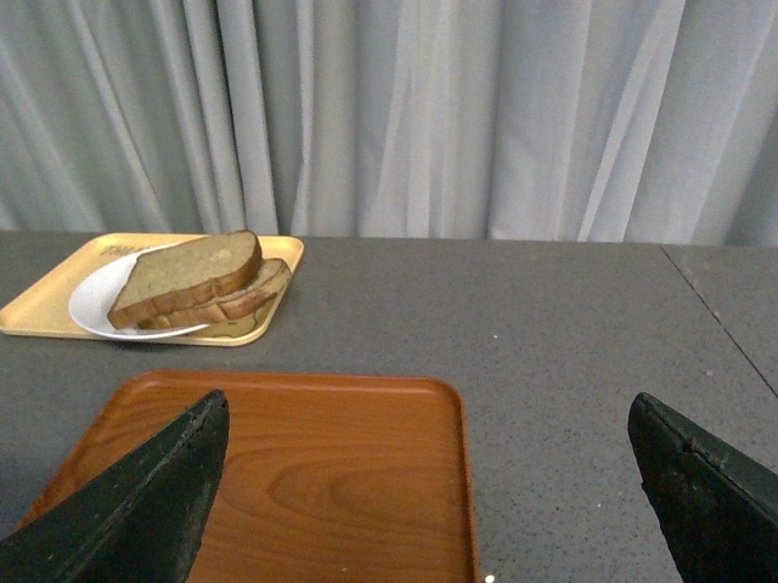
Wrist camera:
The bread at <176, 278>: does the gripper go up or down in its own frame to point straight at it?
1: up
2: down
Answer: 2
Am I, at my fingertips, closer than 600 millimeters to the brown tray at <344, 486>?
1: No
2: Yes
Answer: 2
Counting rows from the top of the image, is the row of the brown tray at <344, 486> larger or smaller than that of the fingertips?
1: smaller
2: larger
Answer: 2
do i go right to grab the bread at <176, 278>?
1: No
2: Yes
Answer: 1
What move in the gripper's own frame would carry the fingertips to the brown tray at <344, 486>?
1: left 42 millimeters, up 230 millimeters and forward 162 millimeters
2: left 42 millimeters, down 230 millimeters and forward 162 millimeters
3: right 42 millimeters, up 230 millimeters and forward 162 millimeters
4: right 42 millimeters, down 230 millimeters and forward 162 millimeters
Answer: 2
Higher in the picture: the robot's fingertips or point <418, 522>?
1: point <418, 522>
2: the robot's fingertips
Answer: 2
